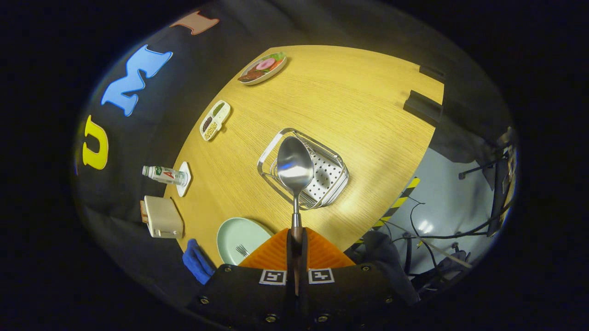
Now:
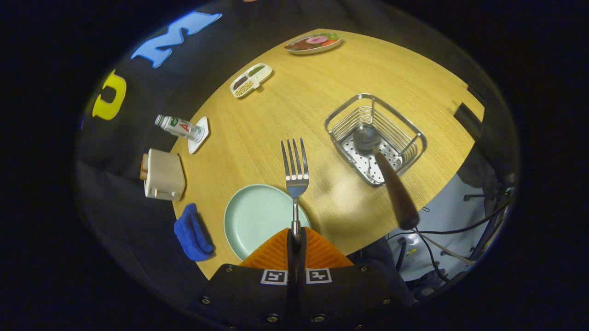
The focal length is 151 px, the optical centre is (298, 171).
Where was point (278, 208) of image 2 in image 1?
[255, 236]
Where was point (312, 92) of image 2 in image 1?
[264, 126]
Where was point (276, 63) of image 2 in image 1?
[234, 98]
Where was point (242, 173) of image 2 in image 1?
[223, 209]
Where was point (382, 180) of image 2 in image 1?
[332, 198]
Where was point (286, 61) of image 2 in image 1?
[242, 94]
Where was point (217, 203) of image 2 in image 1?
[211, 236]
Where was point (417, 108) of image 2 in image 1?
[361, 116]
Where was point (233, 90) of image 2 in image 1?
[203, 133]
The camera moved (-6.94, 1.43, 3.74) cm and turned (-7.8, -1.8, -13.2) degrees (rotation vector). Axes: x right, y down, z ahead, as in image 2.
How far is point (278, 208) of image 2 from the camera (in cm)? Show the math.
In image 1: (255, 236)
Lens distortion: too large to triangulate
Estimated depth ≈ 25.1 cm
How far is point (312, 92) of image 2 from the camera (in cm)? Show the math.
In image 1: (264, 126)
Lens distortion: too large to triangulate
Estimated depth ≈ 30.1 cm
